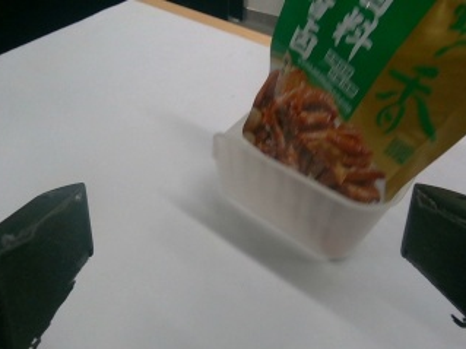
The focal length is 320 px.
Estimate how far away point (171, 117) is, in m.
0.380
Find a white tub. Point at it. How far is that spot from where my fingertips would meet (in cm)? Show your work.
Where the fingertips would meet: at (243, 193), depth: about 11.2 cm
White tub: at (297, 209), depth: about 23.5 cm
Forward = object depth - fingertip depth = 23.5 - 11.2 = 12.3 cm
Right of the fingertips: about 4.9 cm
Down from the fingertips: about 1.9 cm
Distance = sqrt(forward^2 + right^2 + down^2) = sqrt(12.3^2 + 4.9^2 + 1.9^2) = 13.4 cm
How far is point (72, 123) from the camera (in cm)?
38.0
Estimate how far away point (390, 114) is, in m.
0.186
